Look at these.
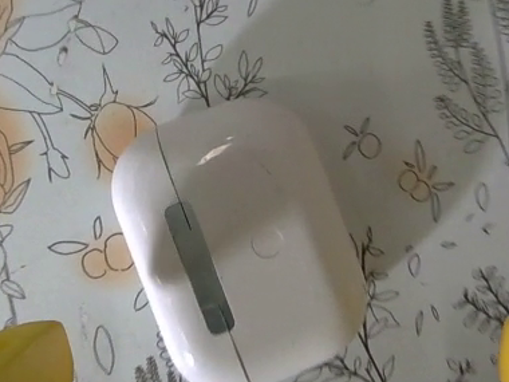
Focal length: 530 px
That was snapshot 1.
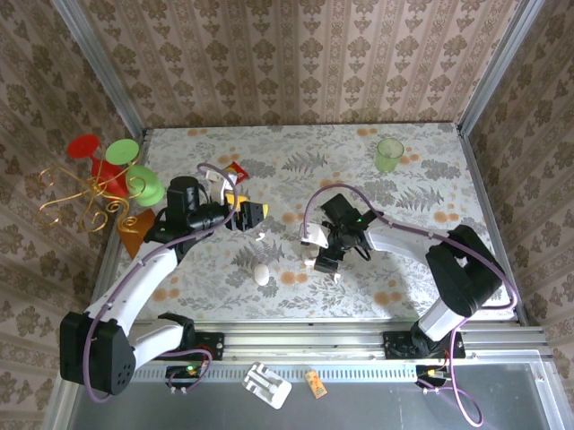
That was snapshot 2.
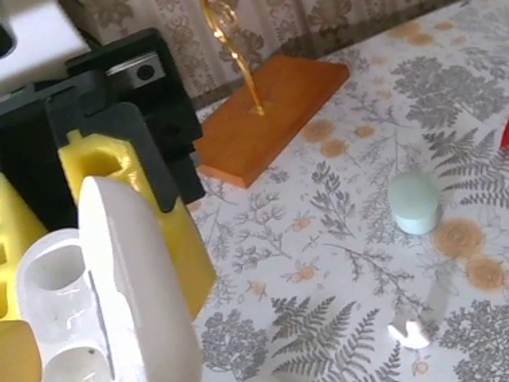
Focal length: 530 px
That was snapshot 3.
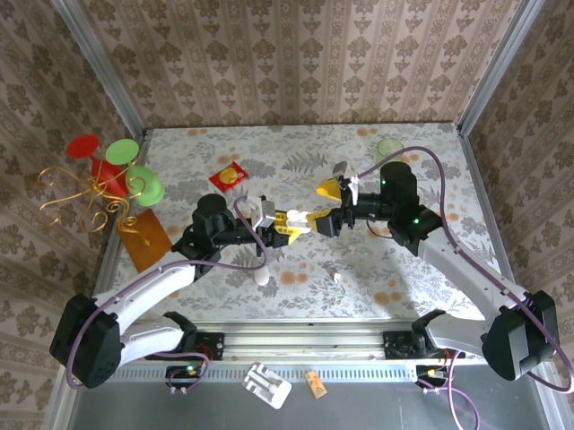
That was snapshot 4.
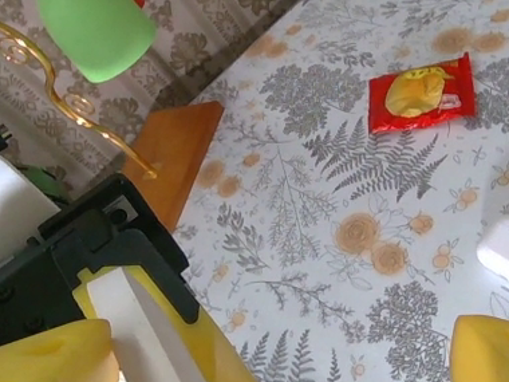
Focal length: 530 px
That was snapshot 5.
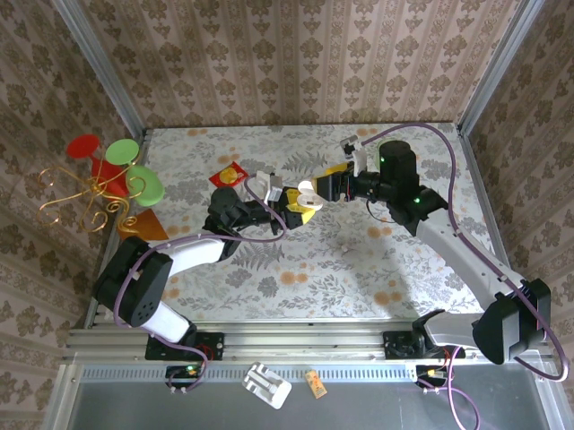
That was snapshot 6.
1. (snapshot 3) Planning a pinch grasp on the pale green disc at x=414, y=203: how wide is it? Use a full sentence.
The true width of the pale green disc at x=414, y=203 is 41 millimeters.
